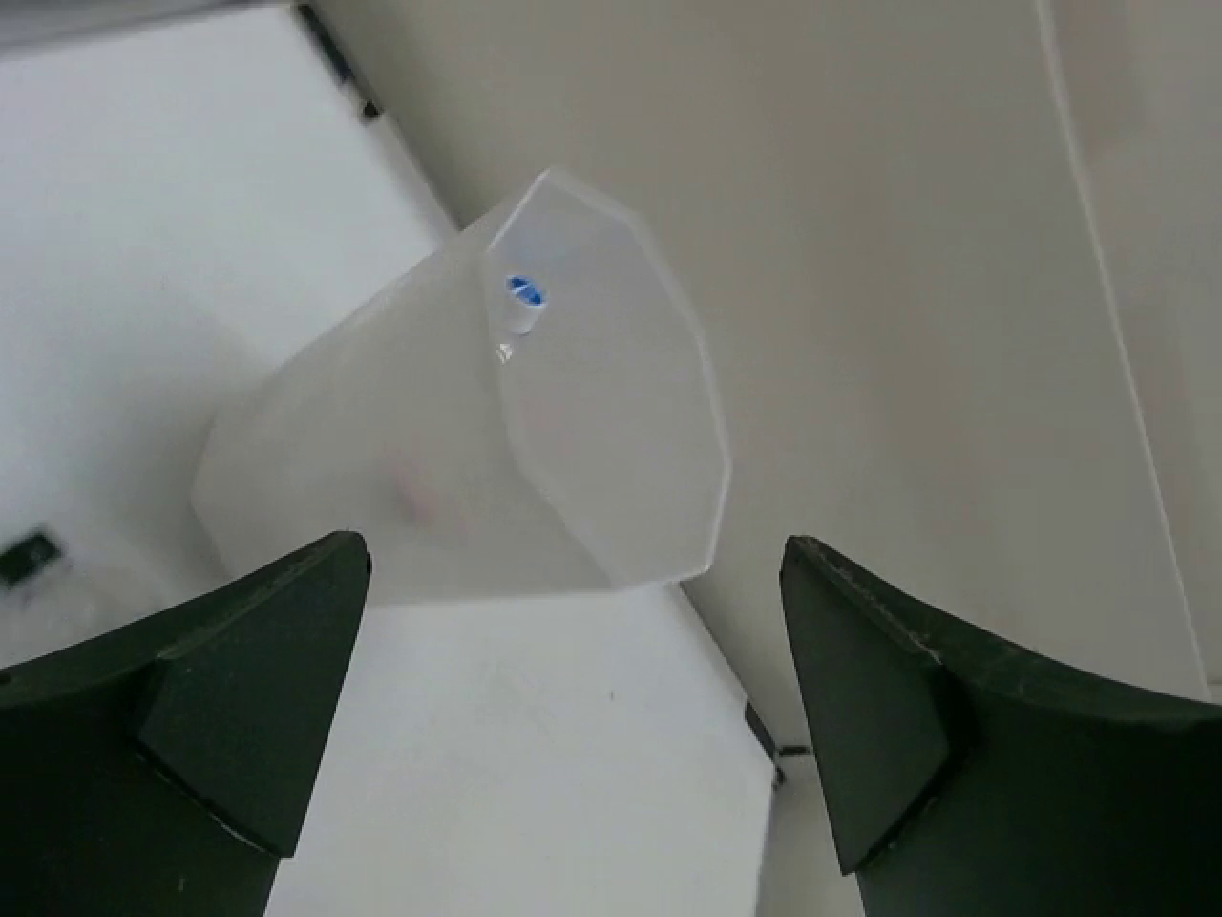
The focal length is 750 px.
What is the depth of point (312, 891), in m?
0.473
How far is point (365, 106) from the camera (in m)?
0.690
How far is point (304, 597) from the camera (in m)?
0.122
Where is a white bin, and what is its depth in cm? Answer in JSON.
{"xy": [506, 421], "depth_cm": 29.7}
